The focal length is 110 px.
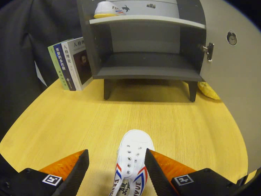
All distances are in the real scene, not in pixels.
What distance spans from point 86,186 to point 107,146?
10.4 centimetres

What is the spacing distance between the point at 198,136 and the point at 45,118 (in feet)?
1.382

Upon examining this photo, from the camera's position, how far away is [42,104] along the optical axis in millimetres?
331

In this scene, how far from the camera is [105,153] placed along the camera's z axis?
0.631ft

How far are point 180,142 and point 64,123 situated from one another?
0.283 metres

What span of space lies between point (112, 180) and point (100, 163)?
44 mm

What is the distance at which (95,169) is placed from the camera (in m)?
0.163

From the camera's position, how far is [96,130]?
23.8 cm

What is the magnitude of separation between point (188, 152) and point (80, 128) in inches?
9.67

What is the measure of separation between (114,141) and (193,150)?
0.553 ft

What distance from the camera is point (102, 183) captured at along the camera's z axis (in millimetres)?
140

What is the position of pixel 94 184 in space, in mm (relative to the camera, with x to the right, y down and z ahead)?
(-60, 172, 137)

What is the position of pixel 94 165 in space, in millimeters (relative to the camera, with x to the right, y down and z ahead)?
(-65, 142, 172)

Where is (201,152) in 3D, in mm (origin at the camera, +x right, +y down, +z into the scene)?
(151, 122, 177)

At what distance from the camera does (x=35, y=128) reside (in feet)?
0.782

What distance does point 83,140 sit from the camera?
0.216m

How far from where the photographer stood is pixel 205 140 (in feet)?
0.659

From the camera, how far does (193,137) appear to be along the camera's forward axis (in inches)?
8.30
